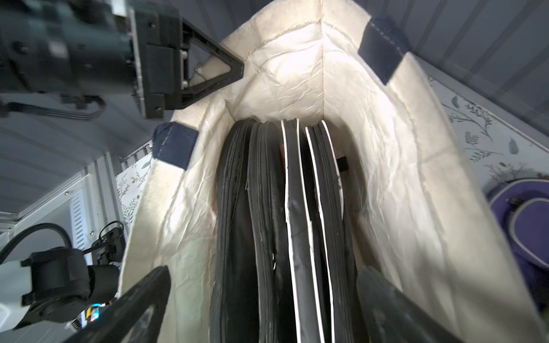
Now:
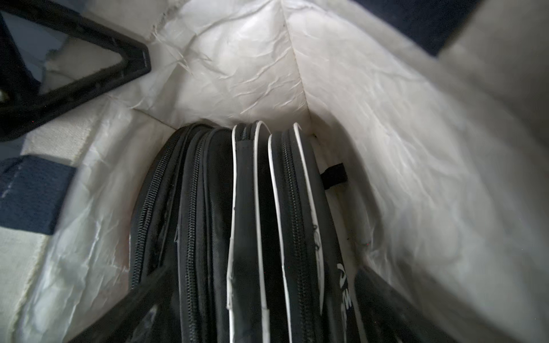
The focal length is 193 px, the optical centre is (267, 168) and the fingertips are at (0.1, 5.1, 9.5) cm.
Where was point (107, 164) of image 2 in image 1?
[211, 133]
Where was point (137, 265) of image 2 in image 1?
[223, 203]
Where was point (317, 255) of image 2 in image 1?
[340, 191]
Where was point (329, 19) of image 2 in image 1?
[349, 58]
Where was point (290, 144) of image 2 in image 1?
[323, 130]
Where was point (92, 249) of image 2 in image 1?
[199, 187]
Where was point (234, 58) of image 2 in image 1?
[287, 73]
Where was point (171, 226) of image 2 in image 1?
[242, 180]
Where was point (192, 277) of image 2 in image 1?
[261, 207]
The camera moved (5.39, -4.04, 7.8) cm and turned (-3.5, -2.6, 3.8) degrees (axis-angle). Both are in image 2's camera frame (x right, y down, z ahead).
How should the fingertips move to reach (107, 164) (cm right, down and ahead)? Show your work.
Match in image 1: (211, 133)
Lens distortion: small
Corrected for the turn = (211, 133) rotated by (3.5, 2.6, -3.8) degrees = (217, 125)
Shift in x = 217 - 107 = 110 px
Pixels from centre = 217 - 267 = -50 px
Depth = (focal length * move right - pixels from centre * move ahead) / shift = (193 * 5.39 - (-50) * 7.8) / 110 = (1040.27 - (-390)) / 110 = 1430.27 / 110 = 13.0 cm
Right of the camera = (x - centre x) * depth / focal length = (107 - 267) * 13.0 / 193 = -10.8 cm
Down from the camera = (y - centre y) * depth / focal length = (164 - 168) * 13.0 / 193 = -0.3 cm
From the fingertips = (right, down, depth) - fingertips = (-10.8, -0.3, 13.0) - (0.1, 5.1, 9.5) = (-10.9, -5.4, 3.5) cm
Would closing now pinch that exact spot? no
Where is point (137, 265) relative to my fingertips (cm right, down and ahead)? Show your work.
Match in image 1: (223, 203)
Lens distortion: small
Corrected for the turn = (223, 203) rotated by (3.5, 2.6, -3.8) degrees = (234, 193)
Shift in x = 234 - 137 = 97 px
Pixels from centre = 234 - 267 = -33 px
Depth = (focal length * move right - pixels from centre * move ahead) / shift = (193 * 5.39 - (-33) * 7.8) / 97 = (1040.27 - (-257.4)) / 97 = 1297.67 / 97 = 13.4 cm
Right of the camera ≈ -9.0 cm
Down from the camera ≈ 6.3 cm
From the fingertips = (right, down, depth) - fingertips = (-9.0, 6.3, 13.4) - (0.1, 5.1, 9.5) = (-9.1, 1.2, 3.9) cm
Would closing now pinch that exact spot? no
